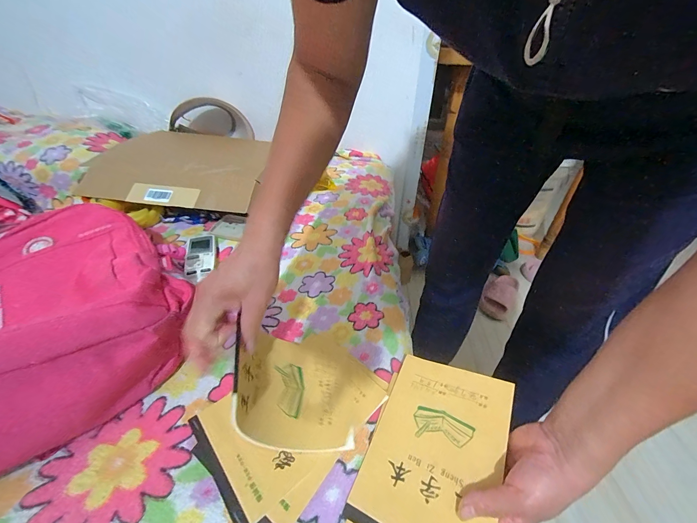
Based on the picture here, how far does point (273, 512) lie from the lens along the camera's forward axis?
0.28 metres

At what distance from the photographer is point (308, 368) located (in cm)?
38.4

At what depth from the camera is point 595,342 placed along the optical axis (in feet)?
1.54

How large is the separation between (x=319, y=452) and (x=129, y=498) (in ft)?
0.60

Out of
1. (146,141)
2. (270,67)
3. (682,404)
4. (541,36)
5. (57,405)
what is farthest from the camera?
(270,67)

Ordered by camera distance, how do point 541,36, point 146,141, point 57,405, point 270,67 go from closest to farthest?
point 541,36
point 57,405
point 146,141
point 270,67

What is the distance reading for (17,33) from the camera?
0.72 m

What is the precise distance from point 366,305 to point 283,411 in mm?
213

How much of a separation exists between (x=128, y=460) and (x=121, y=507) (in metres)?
0.04

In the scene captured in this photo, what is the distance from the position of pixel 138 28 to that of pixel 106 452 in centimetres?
118.3

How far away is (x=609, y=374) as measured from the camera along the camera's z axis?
24.2 centimetres

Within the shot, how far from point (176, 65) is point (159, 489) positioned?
1.10 m

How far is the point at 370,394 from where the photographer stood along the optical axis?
363 millimetres

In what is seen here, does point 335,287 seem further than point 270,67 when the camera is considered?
No

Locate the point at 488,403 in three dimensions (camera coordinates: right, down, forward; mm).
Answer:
(158, 160, 338)

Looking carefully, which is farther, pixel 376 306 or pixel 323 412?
pixel 376 306

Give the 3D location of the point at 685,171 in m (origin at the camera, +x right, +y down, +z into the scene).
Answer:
(0.377, -0.100, 0.337)

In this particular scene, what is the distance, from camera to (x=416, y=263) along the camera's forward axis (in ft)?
3.94

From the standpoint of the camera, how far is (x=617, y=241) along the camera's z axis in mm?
412

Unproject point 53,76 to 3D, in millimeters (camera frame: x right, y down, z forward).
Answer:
(-881, -554, 902)

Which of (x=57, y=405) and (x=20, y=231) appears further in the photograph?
(x=20, y=231)

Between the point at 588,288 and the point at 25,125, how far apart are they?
140.4 centimetres

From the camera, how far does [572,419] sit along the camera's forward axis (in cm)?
25.9
